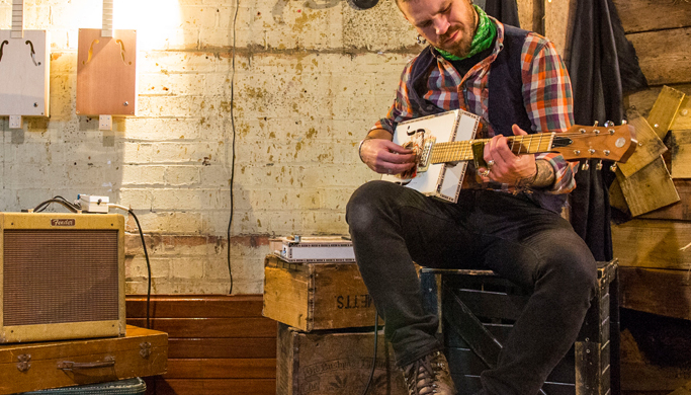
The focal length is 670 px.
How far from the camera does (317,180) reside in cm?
328

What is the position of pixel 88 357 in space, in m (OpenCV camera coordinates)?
(-0.99, 0.62, 2.49)

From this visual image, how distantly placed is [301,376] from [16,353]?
1.06 metres

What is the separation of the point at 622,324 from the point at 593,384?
4.06 feet

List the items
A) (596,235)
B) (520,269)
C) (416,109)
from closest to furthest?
1. (520,269)
2. (416,109)
3. (596,235)

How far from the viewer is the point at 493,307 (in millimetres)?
2212

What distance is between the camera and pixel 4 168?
3097 mm

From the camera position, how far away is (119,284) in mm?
2630

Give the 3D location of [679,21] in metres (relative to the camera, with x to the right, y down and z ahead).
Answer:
(1.44, -0.76, 3.14)

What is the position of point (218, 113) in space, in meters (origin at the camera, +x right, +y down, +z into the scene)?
(-0.63, -0.41, 3.24)

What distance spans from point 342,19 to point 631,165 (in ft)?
4.85

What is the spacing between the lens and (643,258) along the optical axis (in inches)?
125

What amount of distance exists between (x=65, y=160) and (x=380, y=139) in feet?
5.37

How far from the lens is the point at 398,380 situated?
2619 millimetres

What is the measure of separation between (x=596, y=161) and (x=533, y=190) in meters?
0.21

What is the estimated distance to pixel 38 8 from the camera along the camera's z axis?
313 centimetres

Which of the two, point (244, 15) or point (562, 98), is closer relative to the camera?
point (562, 98)

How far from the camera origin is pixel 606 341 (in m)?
2.25

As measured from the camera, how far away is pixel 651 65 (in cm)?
318

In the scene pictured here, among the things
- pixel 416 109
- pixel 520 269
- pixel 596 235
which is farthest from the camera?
pixel 596 235

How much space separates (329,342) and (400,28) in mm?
1614

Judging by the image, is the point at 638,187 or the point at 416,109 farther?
the point at 638,187

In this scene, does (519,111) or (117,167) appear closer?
(519,111)
